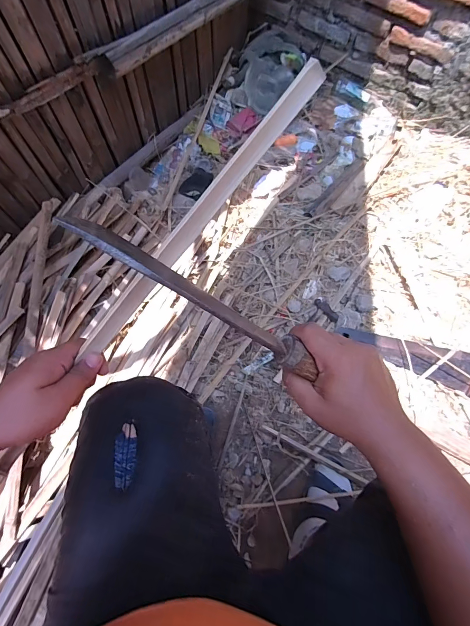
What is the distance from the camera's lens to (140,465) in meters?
0.373

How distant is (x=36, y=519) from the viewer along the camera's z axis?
66.5 centimetres

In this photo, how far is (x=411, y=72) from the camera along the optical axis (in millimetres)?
1090

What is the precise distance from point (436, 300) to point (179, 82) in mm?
1053

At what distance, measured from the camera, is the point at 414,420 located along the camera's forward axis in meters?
0.760

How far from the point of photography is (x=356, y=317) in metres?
0.868

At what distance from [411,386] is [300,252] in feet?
1.511

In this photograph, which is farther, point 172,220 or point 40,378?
point 172,220

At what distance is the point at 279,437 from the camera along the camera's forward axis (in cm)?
74.6

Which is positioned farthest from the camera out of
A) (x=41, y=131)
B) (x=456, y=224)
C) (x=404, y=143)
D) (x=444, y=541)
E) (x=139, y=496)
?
(x=404, y=143)

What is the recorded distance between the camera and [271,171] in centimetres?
106.9

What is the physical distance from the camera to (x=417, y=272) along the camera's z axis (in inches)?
36.15

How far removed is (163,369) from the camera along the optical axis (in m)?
0.804

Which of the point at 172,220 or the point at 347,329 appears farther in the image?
the point at 172,220

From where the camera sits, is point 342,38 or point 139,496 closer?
point 139,496

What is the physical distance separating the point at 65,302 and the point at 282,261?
0.583m

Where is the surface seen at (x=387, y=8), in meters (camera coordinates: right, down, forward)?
(0.479, -0.958, 1.015)

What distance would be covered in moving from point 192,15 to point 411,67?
733 mm

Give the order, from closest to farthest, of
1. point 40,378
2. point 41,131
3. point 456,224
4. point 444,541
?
point 444,541 < point 40,378 < point 41,131 < point 456,224

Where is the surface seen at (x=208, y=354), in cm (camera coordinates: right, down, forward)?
(-6.9, 10.7, 83.0)

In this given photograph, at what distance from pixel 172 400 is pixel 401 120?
1.322m

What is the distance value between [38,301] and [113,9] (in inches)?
28.26

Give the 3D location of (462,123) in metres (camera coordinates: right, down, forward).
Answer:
(0.783, -0.652, 1.109)
